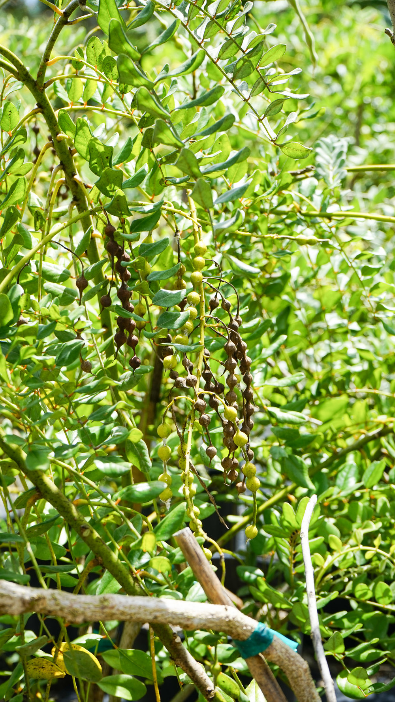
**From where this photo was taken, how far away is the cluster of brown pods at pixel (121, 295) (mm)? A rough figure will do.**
Around 809 mm

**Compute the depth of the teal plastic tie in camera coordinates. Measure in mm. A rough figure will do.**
Around 776 mm

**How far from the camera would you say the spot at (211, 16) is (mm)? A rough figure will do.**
Around 816 mm

